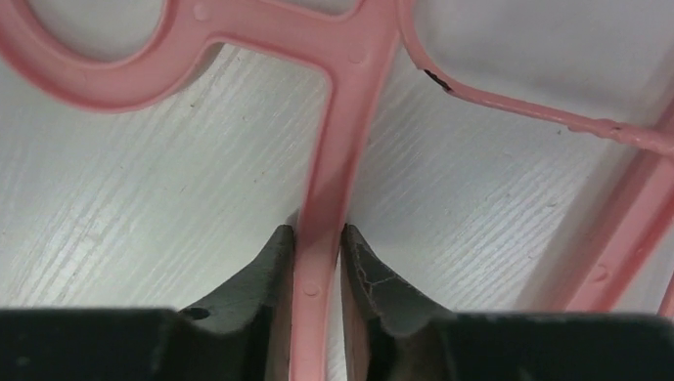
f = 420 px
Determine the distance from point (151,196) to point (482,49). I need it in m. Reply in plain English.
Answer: They're about 0.120 meters apart.
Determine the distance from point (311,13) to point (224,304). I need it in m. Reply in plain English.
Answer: They're about 0.084 meters apart.
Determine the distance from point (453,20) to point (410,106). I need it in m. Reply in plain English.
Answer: They're about 0.027 meters apart.
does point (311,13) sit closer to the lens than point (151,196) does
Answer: Yes.
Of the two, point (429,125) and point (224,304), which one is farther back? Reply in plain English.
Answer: Point (429,125), by depth.
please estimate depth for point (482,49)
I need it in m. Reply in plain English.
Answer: Roughly 0.125 meters.
